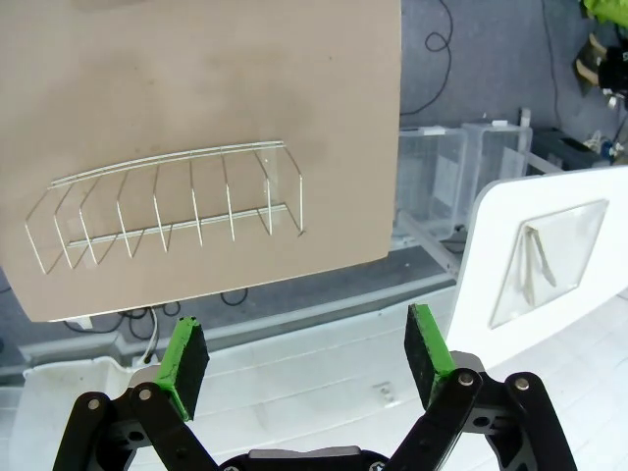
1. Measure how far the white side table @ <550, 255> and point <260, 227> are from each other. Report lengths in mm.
674
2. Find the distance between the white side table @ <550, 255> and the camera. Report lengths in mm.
713
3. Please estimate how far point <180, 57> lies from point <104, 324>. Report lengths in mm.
1540
